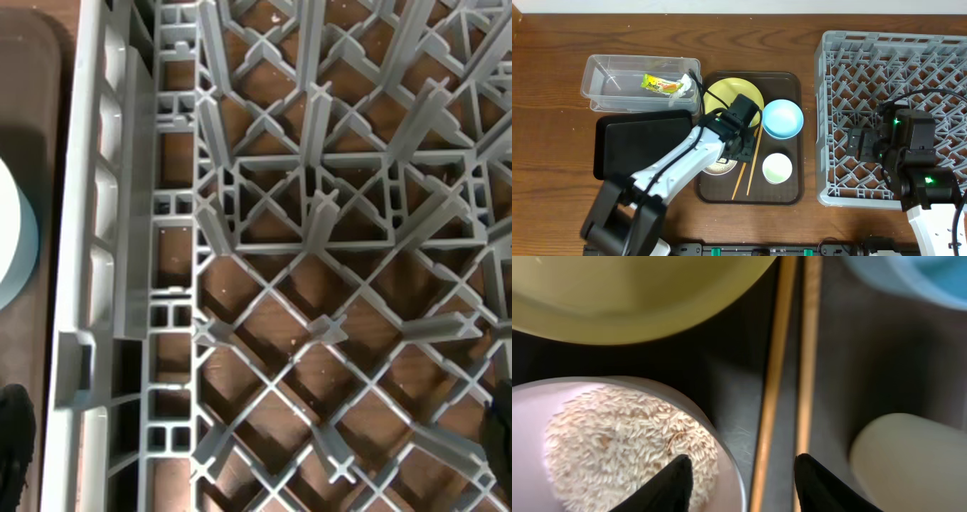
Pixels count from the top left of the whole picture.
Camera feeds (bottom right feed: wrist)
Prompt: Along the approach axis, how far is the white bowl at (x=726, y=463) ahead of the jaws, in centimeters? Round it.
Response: 3 cm from the fingertips.

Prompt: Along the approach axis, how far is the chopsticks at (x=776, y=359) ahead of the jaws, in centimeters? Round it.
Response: 5 cm from the fingertips.

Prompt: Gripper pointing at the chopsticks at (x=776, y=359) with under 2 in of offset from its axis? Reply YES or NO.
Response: YES

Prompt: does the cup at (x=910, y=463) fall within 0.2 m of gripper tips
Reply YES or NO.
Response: YES

